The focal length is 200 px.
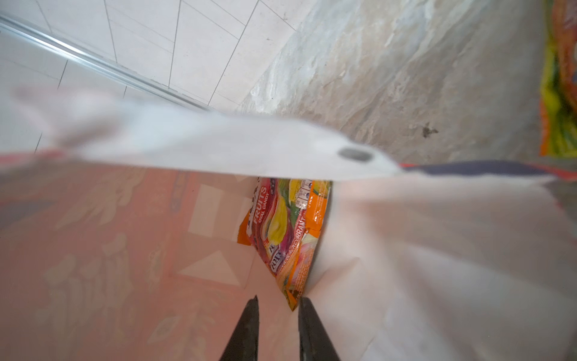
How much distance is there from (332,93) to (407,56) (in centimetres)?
8.4

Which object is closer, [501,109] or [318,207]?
[501,109]

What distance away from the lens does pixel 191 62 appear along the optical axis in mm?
518

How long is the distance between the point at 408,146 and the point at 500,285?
0.297 feet

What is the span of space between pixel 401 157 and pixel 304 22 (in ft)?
1.054

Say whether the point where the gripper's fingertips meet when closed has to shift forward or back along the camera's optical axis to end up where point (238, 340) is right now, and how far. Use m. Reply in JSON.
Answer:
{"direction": "back", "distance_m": 0.025}

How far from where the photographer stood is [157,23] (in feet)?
1.420

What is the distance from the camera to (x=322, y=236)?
19.6 centimetres

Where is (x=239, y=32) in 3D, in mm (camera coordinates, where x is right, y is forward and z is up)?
(-79, 422, 316)

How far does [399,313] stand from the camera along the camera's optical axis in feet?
0.423

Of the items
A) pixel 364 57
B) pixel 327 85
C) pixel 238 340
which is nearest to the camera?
pixel 238 340

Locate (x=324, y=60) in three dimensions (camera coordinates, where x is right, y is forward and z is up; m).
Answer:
(0.061, 0.267, 0.165)

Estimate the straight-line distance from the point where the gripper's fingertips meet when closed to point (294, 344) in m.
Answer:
0.130

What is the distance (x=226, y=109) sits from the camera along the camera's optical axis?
68.8 cm

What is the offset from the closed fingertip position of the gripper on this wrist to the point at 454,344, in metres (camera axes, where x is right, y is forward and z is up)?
(0.093, 0.010, -0.022)

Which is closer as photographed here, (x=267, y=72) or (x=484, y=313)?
(x=484, y=313)

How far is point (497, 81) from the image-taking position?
0.114m

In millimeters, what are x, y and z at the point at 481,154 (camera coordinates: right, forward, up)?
(114, 113, 21)

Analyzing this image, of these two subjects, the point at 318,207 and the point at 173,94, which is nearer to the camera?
the point at 318,207

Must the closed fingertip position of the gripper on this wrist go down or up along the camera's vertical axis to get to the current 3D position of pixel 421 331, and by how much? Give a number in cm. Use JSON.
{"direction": "down", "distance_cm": 2.4}

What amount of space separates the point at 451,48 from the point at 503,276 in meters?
0.137

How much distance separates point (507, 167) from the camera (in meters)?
0.103

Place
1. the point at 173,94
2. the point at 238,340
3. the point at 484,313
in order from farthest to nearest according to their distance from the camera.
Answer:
1. the point at 173,94
2. the point at 484,313
3. the point at 238,340

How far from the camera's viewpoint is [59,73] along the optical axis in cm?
52.8

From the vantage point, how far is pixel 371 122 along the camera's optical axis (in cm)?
18.1

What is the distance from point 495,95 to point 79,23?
2.431ft

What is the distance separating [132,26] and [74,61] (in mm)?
237
